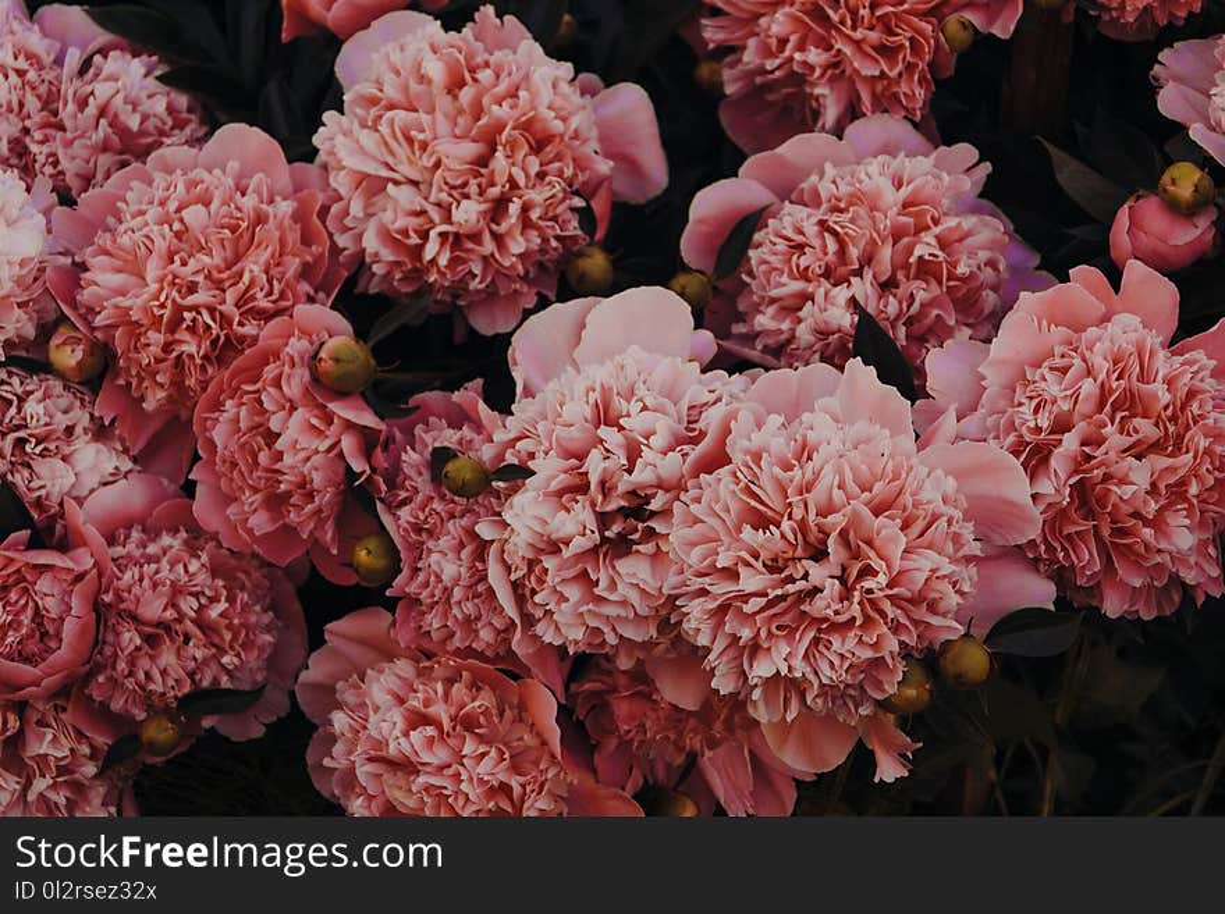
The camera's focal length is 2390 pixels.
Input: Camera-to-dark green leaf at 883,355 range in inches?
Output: 29.6 inches
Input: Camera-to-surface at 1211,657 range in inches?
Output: 34.0 inches
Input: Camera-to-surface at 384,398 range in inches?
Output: 31.0 inches
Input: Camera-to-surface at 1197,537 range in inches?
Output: 28.5 inches
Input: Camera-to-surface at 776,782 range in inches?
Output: 30.0 inches
